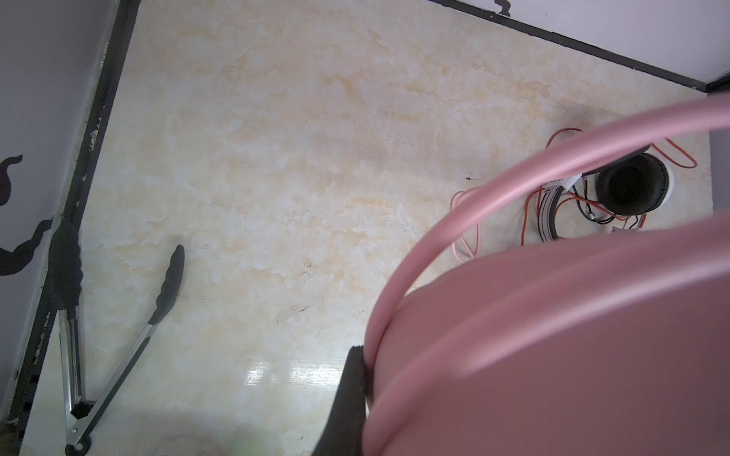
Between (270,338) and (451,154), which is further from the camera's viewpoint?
(451,154)

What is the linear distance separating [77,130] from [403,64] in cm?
50.4

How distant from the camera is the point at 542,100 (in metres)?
0.48

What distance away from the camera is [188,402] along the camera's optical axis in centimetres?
32.8

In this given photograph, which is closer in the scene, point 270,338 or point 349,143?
point 270,338

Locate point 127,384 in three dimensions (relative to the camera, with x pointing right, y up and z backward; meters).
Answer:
(-0.302, -0.196, -0.318)

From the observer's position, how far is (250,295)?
1.164ft

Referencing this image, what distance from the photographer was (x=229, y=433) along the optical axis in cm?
33.4

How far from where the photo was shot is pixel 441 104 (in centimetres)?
44.2

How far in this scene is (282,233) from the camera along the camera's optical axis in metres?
0.37

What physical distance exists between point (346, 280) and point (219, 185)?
222 millimetres

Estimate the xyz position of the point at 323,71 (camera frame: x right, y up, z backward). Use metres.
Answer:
(-0.073, 0.217, -0.408)

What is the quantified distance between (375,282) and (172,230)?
0.948 feet

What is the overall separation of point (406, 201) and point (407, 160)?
0.06 m

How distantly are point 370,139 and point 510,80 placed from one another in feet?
0.96

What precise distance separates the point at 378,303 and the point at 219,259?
1.139 feet

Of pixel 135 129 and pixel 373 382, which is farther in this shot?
pixel 135 129

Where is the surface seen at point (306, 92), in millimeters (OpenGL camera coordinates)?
(-98, 182, -399)

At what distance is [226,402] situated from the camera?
33.6 cm

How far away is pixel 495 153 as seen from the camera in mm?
453

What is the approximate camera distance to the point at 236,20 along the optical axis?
15.34 inches
